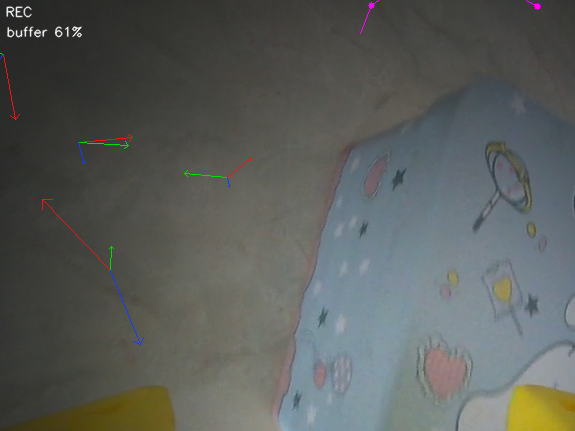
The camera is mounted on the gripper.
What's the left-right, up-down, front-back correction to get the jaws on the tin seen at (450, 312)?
To get to the tin seen at (450, 312): 1.1 in right, 0.5 in up and 0.8 in forward.

